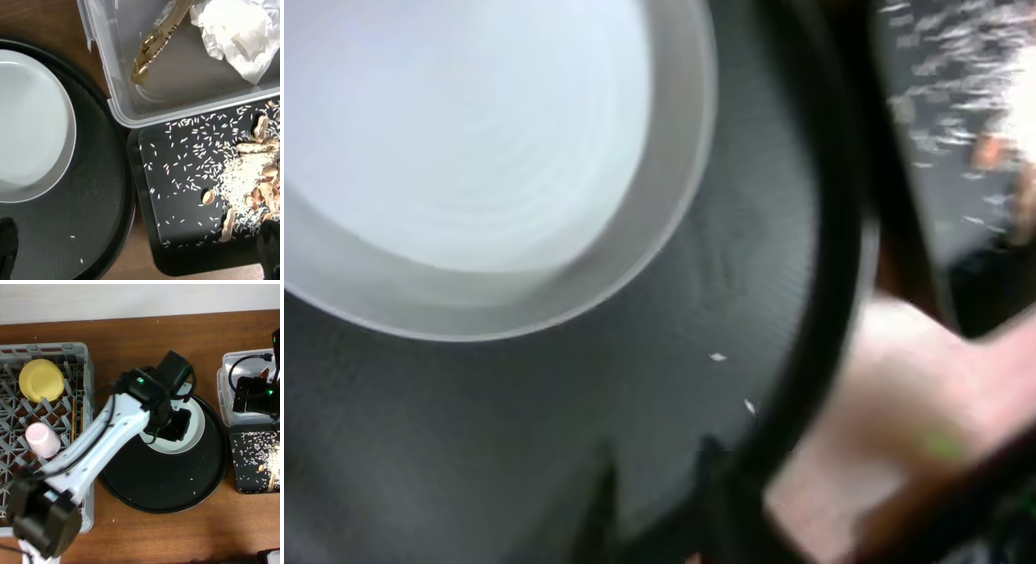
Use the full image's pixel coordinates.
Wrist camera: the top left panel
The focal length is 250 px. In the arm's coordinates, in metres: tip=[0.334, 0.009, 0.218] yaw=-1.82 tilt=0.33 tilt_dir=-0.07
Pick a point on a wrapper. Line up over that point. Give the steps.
Wrapper: at (157, 39)
Where the gripper would land: (147, 149)
Error right in the picture ≈ 0.010 m
Error up in the picture ≈ 0.125 m
Picture right, in the arm's axes = (cos(yaw), sin(yaw)) = (cos(-1.82), sin(-1.82)) = (-0.247, -0.969)
Picture up, in the arm's axes = (-sin(yaw), cos(yaw)) = (0.969, -0.247)
Move = error right × picture right + error up × picture up = 0.010 × (-0.247, -0.969) + 0.125 × (0.969, -0.247) = (0.119, -0.041) m
Target = tip + move = (0.334, 0.009) + (0.119, -0.041) = (0.453, -0.032) m
Distance to move = √(0.119² + (-0.041)²) = 0.126 m
Lined up before the move (within 0.02 m)? 0.126 ≥ 0.02, so no
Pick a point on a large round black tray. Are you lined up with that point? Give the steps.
Large round black tray: at (107, 210)
Where the gripper would land: (147, 149)
Error right in the picture ≈ -0.051 m
Error up in the picture ≈ -0.081 m
Picture right, in the arm's axes = (cos(yaw), sin(yaw)) = (cos(-1.82), sin(-1.82)) = (-0.247, -0.969)
Picture up, in the arm's axes = (-sin(yaw), cos(yaw)) = (0.969, -0.247)
Move = error right × picture right + error up × picture up = -0.051 × (-0.247, -0.969) + (-0.081) × (0.969, -0.247) = (-0.066, 0.069) m
Target = tip + move = (0.334, 0.009) + (-0.066, 0.069) = (0.268, 0.078) m
Distance to move = √((-0.066)² + 0.069²) = 0.095 m
Lined up (within 0.02 m)? 0.095 ≥ 0.02, so no
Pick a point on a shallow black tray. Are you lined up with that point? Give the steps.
Shallow black tray: at (201, 249)
Where the gripper would land: (147, 149)
Error right in the picture ≈ 0.072 m
Error up in the picture ≈ -0.130 m
Picture right, in the arm's axes = (cos(yaw), sin(yaw)) = (cos(-1.82), sin(-1.82)) = (-0.247, -0.969)
Picture up, in the arm's axes = (-sin(yaw), cos(yaw)) = (0.969, -0.247)
Move = error right × picture right + error up × picture up = 0.072 × (-0.247, -0.969) + (-0.130) × (0.969, -0.247) = (-0.144, -0.038) m
Target = tip + move = (0.334, 0.009) + (-0.144, -0.038) = (0.190, -0.029) m
Distance to move = √((-0.144)² + (-0.038)²) = 0.149 m
Lined up (within 0.02 m)? 0.149 ≥ 0.02, so no
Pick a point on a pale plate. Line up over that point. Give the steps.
Pale plate: at (6, 123)
Where the gripper would land: (147, 149)
Error right in the picture ≈ -0.182 m
Error up in the picture ≈ 0.030 m
Picture right, in the arm's axes = (cos(yaw), sin(yaw)) = (cos(-1.82), sin(-1.82)) = (-0.247, -0.969)
Picture up, in the arm's axes = (-sin(yaw), cos(yaw)) = (0.969, -0.247)
Move = error right × picture right + error up × picture up = -0.182 × (-0.247, -0.969) + 0.030 × (0.969, -0.247) = (0.074, 0.169) m
Target = tip + move = (0.334, 0.009) + (0.074, 0.169) = (0.408, 0.178) m
Distance to move = √(0.074² + 0.169²) = 0.184 m
Lined up before the move (within 0.02 m)? 0.184 ≥ 0.02, so no
